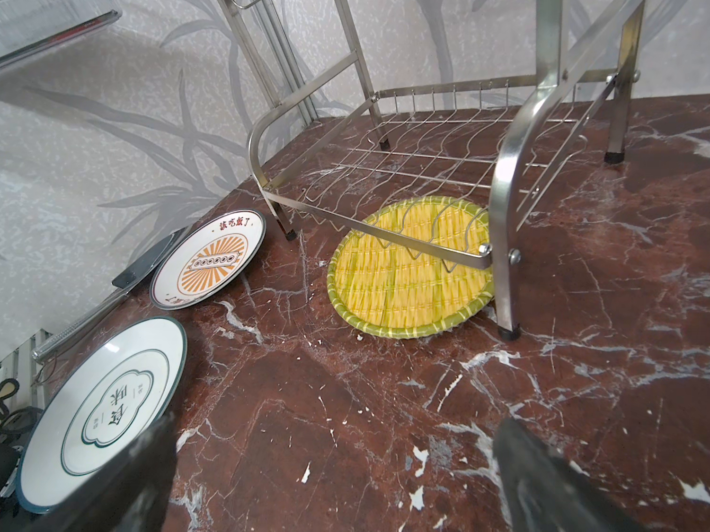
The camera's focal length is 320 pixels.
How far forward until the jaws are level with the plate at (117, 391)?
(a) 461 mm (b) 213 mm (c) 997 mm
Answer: (b)
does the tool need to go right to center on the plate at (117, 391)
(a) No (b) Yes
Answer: (a)
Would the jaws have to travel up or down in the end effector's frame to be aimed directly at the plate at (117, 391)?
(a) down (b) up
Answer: (a)
